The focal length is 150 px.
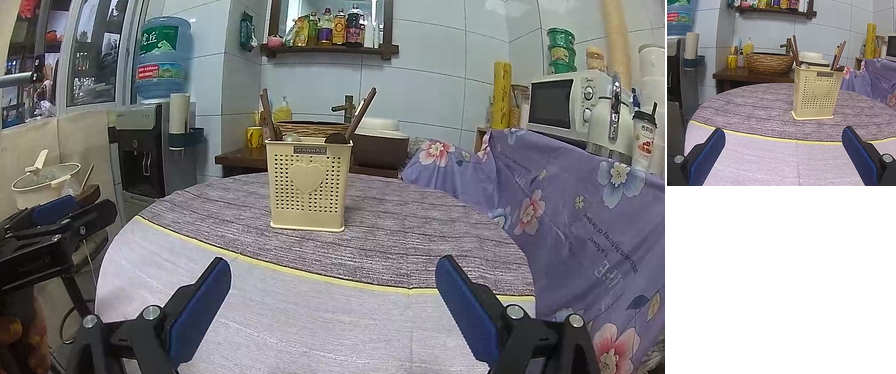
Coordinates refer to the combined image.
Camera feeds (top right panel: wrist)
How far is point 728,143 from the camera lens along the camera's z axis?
0.976 ft

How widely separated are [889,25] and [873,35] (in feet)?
0.710

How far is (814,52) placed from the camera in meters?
1.392

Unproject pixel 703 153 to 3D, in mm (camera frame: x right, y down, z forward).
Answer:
(-48, 38, 75)

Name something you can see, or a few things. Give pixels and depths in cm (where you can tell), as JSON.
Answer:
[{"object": "metal spoon bowl", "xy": [804, 65]}, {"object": "cream utensil holder", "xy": [817, 94], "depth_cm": 41.3}, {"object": "woven basin", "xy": [769, 62], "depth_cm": 98.0}]

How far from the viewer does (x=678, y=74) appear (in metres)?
0.750

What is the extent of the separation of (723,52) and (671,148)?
0.940 meters

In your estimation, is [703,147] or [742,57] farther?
[742,57]

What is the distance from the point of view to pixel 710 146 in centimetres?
8.5

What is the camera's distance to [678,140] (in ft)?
2.827

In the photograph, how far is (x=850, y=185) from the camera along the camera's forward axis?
19.8cm

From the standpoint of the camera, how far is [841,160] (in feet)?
0.876

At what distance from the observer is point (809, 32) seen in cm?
132.8

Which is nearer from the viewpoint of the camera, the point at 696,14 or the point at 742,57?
the point at 696,14

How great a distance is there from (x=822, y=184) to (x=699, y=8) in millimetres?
1250

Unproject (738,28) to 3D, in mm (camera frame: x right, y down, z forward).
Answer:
(-429, -636, 1294)

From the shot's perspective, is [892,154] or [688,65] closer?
[892,154]

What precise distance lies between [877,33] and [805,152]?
1.558 m
